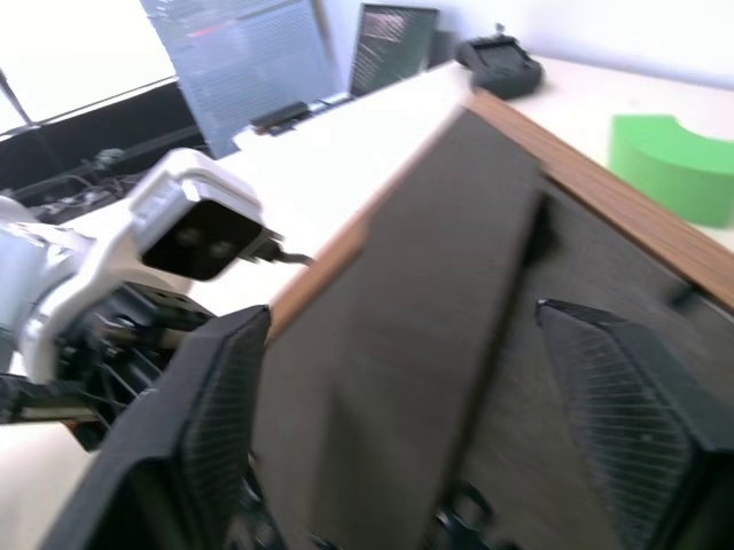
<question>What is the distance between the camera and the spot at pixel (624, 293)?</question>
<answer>11 centimeters.</answer>
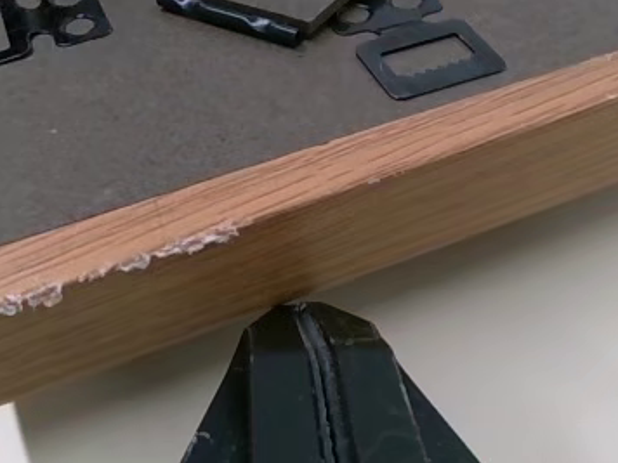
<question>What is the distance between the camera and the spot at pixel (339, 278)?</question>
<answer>10 centimeters.</answer>
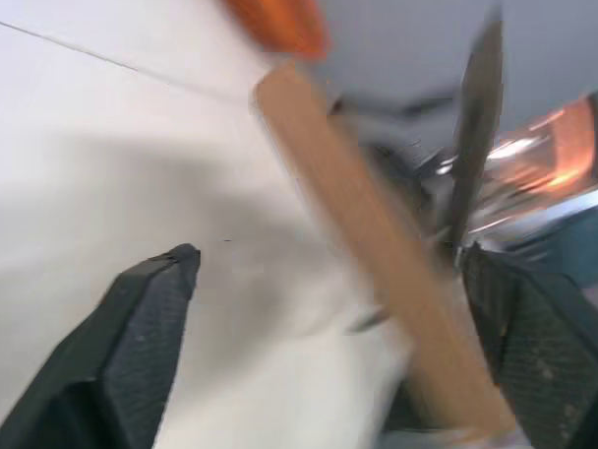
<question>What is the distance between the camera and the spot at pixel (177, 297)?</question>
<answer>9 centimeters.</answer>
